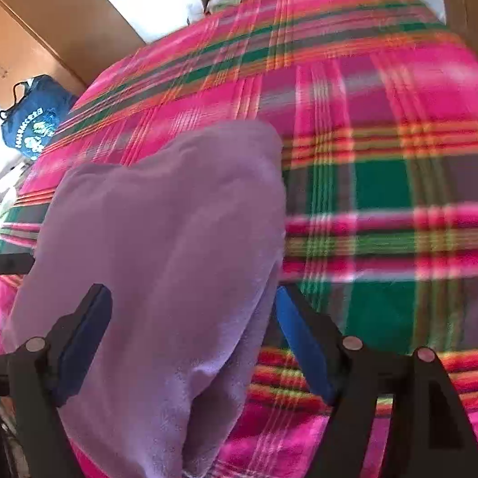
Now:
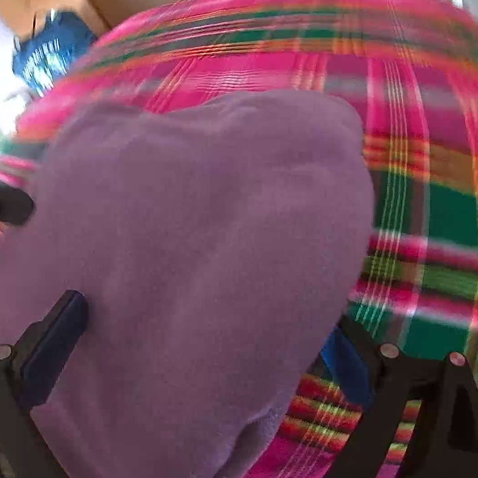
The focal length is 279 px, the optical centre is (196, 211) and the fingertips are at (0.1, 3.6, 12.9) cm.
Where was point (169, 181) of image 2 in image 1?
[131, 221]
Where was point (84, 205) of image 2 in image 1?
[78, 251]
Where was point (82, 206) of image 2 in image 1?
[76, 252]
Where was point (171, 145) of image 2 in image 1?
[135, 191]
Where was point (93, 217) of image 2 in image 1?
[85, 259]
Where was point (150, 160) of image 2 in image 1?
[121, 205]
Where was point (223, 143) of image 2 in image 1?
[171, 181]
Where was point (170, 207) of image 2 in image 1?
[134, 239]
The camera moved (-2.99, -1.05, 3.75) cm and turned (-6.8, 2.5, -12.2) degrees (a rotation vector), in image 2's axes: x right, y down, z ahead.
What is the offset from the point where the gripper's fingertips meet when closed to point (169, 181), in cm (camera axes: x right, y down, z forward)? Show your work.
Same point in image 1: (131, 221)
Lens distortion: small
Without the rotation = (131, 221) rotated by (6.8, -2.5, 12.2) degrees = (121, 172)
Shift in x = 121 − 169 = -48 px
Pixels from centre = 121 − 196 = -75 px
Depth = (focal length × move right − pixels from centre × move ahead) / shift = (279 × (-2.99) − (-75) × 3.75) / (-48) = (-834.21 − (-281.25)) / (-48) = -552.96 / (-48) = 11.5 cm
Right of the camera = (x − centre x) × depth / focal length = (169 − 196) × 11.5 / 279 = -1.1 cm
Down from the camera = (y − centre y) × depth / focal length = (181 − 211) × 11.5 / 279 = -1.2 cm
From the fingertips = (right, down, depth) − fingertips = (-1.1, -1.2, 11.5) − (0.1, 3.6, 12.9) = (-1.2, -4.8, -1.4) cm
Between the fingers? no
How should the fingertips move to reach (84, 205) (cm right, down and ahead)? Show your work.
Same point in image 1: (78, 251)
Lens distortion: too large to triangulate
Depth ≈ 13.4 cm
Right of the camera ≈ -5.7 cm
Down from the camera ≈ -0.3 cm
From the fingertips = (right, down, depth) − fingertips = (-5.7, -0.3, 13.4) − (0.1, 3.6, 12.9) = (-5.8, -3.9, 0.5) cm
Between the fingers? no
